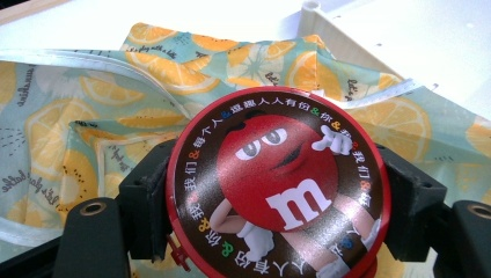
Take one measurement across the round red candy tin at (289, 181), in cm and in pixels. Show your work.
Actual size ~ 6.6 cm
Opposite edges: (167, 181), (387, 181)
Apparent size = 387 - 167 = 220 px
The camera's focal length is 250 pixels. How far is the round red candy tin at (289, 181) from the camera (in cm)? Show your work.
Distance from the camera = focal length * actual size / apparent size = 250 * 6.6 / 220 = 7.5 cm
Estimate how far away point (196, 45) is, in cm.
23.5
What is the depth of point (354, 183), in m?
0.076
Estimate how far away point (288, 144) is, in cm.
8.0
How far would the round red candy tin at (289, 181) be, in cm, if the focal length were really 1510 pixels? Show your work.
Distance from the camera = focal length * actual size / apparent size = 1510 * 6.6 / 220 = 45.3 cm
